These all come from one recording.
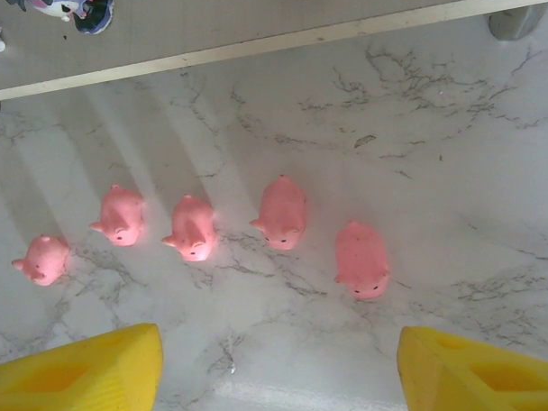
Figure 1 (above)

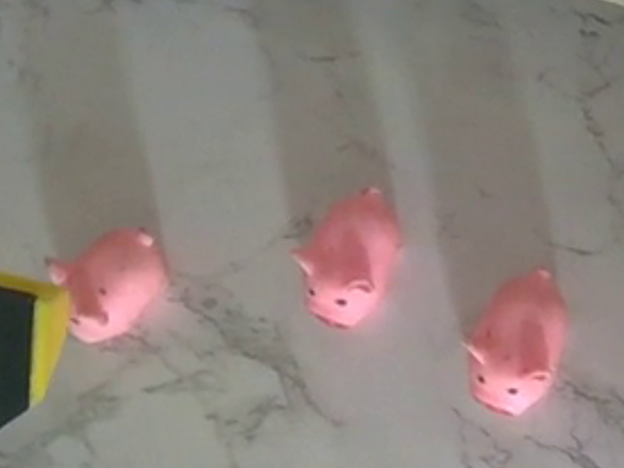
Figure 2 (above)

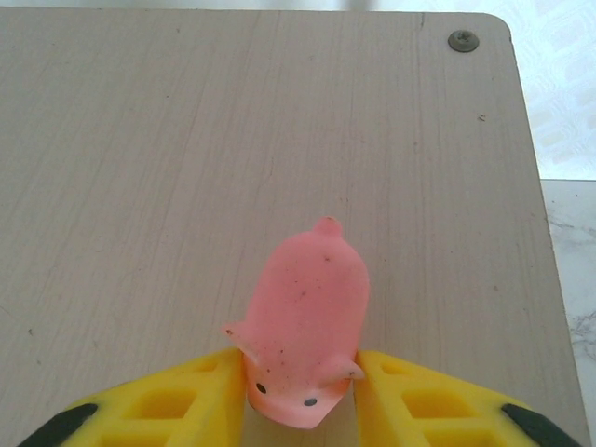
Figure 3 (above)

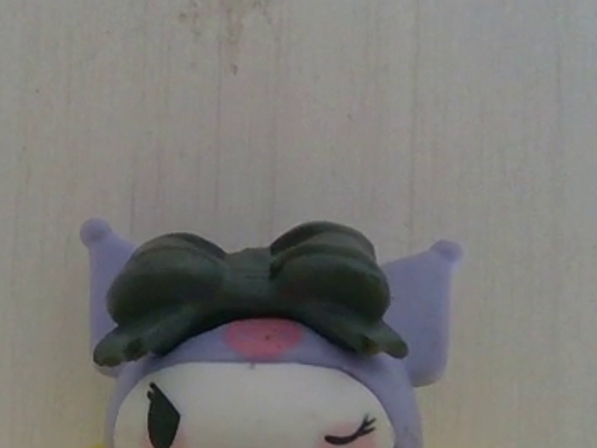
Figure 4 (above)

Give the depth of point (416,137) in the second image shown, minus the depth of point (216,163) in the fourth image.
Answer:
9.8 inches
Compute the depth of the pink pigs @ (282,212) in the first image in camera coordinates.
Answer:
8.9 inches
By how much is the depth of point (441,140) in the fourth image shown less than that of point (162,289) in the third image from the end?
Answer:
10.2 inches
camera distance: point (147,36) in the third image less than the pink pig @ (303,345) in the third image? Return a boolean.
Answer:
False
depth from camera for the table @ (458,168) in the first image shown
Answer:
8.5 inches
